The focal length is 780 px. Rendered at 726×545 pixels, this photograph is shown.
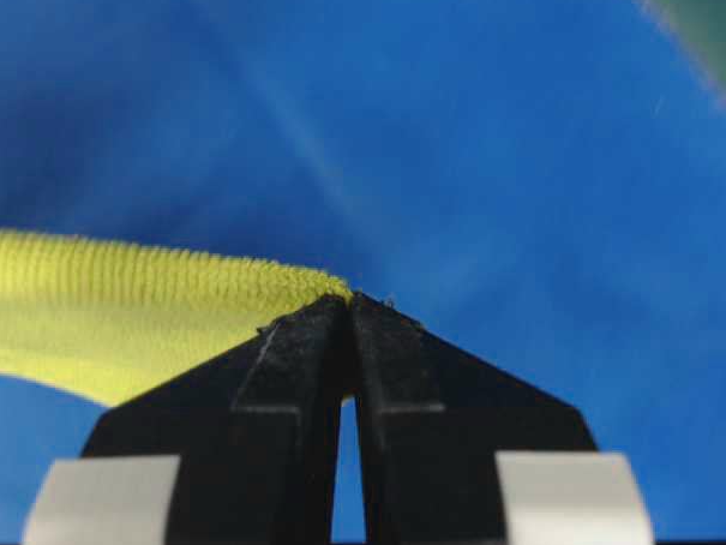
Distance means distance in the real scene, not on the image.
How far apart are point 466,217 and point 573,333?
67 mm

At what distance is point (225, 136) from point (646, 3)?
8.24 inches

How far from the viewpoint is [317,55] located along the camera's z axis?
359 millimetres

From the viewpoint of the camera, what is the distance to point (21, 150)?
1.119 feet

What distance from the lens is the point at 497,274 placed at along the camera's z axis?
0.337m

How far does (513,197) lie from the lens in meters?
0.346

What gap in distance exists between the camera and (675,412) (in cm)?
32.5

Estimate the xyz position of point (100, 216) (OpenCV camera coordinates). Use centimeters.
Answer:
(-11.3, -2.4, 33.5)

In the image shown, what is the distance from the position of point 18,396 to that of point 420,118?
0.681 ft

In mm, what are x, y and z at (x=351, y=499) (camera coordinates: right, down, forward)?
(-5, 91, 309)

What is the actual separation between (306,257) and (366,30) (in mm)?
112

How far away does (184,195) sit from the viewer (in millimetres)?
339

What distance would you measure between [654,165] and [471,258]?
0.096 m

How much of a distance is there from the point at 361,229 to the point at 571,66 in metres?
0.126

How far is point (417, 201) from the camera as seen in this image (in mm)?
343

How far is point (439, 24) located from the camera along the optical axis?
365 millimetres

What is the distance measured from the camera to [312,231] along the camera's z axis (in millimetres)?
338

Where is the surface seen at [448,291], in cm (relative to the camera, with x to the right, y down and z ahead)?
(3.6, 0.8, 33.4)
